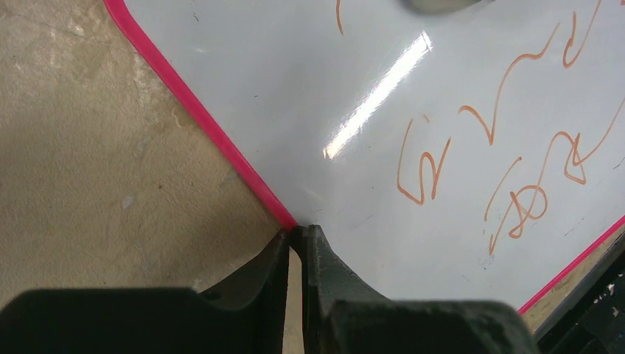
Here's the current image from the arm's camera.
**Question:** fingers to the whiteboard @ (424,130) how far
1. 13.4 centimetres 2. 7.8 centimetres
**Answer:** 2

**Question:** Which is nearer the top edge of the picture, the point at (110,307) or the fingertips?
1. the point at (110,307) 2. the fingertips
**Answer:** 2

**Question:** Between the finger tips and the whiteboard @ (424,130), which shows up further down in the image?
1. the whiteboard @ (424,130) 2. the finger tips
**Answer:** 2

